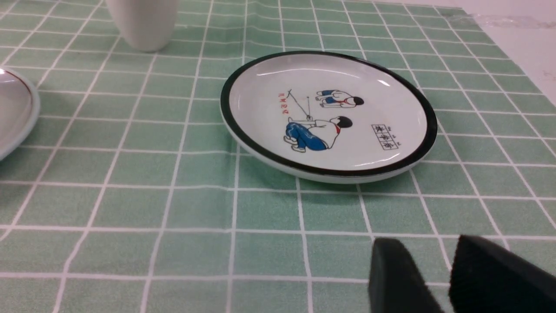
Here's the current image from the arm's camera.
> Point (172, 138) or point (20, 28), which one's closer?
Point (172, 138).
> Which one's further back, point (484, 83) or point (297, 114)?
Point (484, 83).
> What's the length of the vector from point (129, 14) to point (297, 114)? (in cm) A rough figure will do.
20 centimetres.
